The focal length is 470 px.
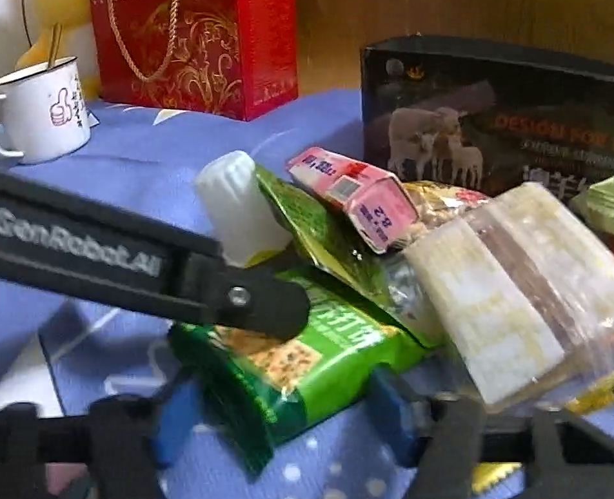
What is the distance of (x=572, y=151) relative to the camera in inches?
9.20

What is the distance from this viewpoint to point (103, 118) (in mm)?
459

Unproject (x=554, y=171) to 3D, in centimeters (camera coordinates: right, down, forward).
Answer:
(14.1, -4.5, 24.4)

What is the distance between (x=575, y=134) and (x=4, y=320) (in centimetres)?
31.5

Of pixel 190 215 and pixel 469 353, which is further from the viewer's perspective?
pixel 190 215

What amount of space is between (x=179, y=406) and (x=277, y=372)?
48 mm

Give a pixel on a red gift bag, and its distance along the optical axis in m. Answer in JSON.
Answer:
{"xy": [193, 23], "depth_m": 0.407}

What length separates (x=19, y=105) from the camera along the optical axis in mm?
358

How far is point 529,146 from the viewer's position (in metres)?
0.245

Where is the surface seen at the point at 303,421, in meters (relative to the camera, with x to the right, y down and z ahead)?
(-0.001, 0.053, 0.141)

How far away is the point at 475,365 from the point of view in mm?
136

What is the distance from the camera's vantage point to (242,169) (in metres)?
0.214

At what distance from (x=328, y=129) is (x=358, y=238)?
200 millimetres

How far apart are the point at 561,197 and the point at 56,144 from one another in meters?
0.407

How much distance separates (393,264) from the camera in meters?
0.188

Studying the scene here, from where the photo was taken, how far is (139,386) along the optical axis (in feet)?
0.556

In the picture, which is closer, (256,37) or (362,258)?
(362,258)

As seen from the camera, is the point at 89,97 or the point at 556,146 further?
the point at 89,97
